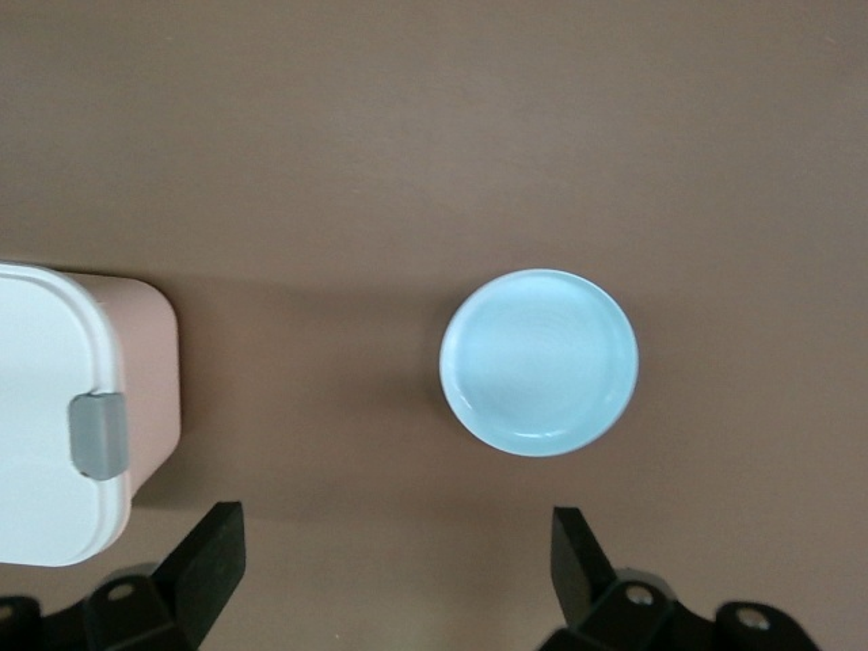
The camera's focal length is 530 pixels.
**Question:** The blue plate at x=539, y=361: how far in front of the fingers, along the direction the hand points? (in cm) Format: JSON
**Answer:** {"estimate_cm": 34.6}

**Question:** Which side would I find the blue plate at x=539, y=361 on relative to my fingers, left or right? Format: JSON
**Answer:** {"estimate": "right"}

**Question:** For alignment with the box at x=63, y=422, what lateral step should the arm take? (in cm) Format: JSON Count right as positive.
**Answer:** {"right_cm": -25.9}

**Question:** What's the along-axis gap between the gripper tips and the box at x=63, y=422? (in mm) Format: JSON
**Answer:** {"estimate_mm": 213}

